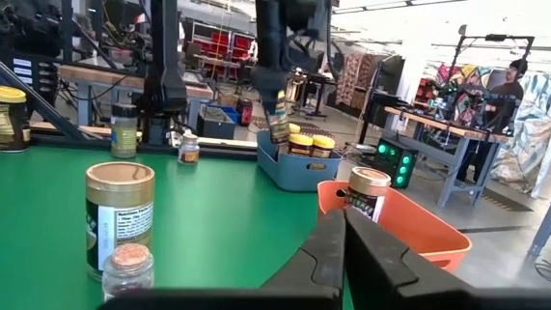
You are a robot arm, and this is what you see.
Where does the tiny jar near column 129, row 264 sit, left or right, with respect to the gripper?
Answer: left
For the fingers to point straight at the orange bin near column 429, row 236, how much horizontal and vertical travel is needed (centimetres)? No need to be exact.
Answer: 16 centimetres right, then 19 centimetres down
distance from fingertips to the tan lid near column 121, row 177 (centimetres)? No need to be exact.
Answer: 28 centimetres
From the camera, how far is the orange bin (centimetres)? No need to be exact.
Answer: 45 centimetres
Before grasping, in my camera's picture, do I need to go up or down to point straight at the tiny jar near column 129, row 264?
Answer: down
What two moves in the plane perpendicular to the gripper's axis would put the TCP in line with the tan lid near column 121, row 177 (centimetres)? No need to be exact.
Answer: 20 centimetres left, then 6 centimetres down
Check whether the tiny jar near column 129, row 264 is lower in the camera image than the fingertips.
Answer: yes
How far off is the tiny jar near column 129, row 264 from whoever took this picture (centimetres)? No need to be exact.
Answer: 27 centimetres
